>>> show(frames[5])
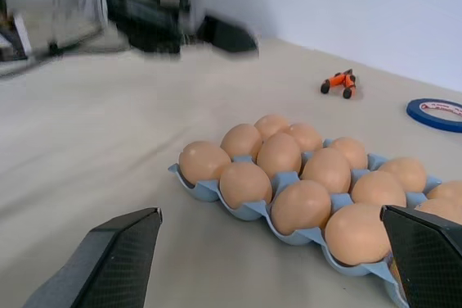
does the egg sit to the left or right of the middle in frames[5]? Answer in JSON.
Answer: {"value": "right"}
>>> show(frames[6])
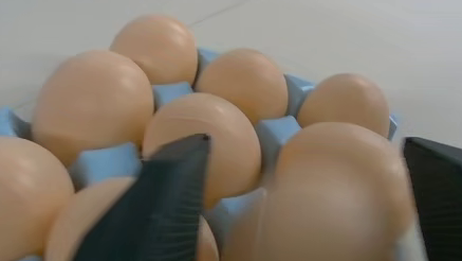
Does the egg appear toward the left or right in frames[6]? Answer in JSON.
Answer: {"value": "left"}
